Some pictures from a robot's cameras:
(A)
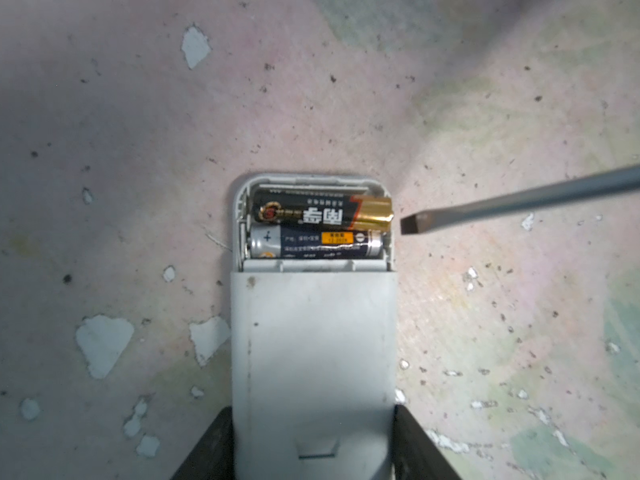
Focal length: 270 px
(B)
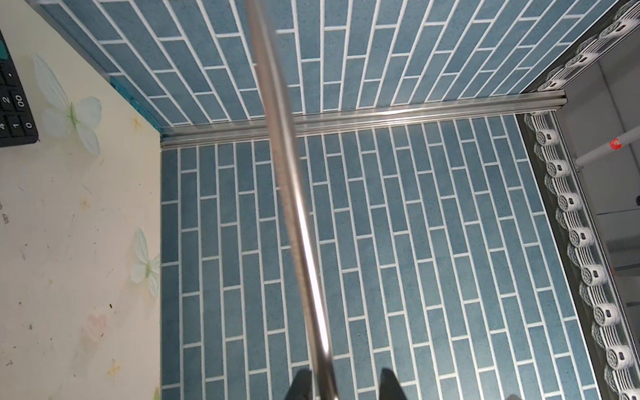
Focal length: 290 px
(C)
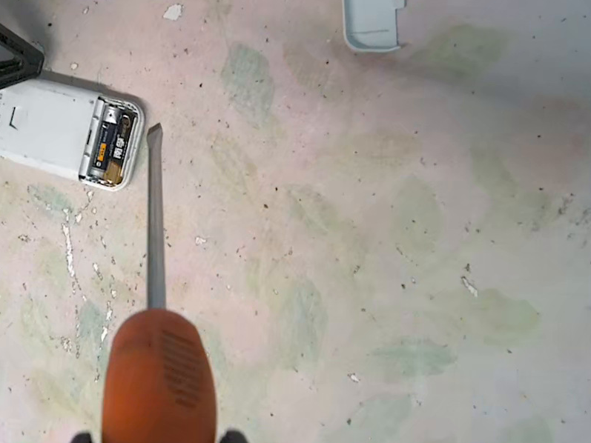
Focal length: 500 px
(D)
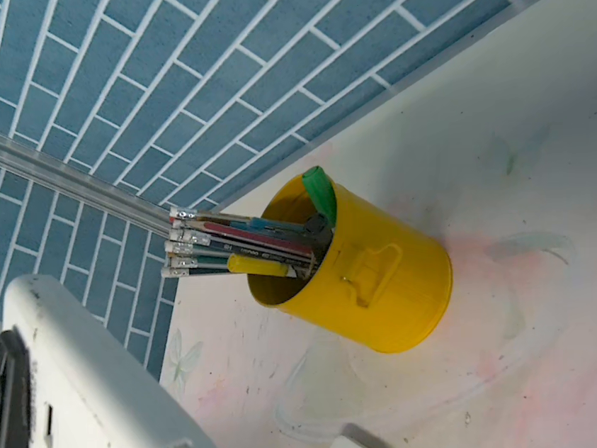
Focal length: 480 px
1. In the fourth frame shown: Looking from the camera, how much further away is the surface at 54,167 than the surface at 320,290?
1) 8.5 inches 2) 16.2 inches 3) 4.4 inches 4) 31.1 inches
2) 16.2 inches
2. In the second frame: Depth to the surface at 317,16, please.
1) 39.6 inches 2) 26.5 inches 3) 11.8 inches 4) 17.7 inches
4) 17.7 inches
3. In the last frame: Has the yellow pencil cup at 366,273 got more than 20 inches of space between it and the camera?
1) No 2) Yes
1) No
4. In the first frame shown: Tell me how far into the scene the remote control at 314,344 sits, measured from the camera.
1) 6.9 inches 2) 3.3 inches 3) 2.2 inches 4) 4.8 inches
2) 3.3 inches
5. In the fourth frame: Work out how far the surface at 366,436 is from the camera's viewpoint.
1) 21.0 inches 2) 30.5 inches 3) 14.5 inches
3) 14.5 inches
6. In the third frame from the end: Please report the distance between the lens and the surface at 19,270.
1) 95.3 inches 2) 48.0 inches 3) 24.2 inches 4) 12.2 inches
4) 12.2 inches
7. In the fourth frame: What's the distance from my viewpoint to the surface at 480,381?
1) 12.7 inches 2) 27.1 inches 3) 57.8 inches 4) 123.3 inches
1) 12.7 inches
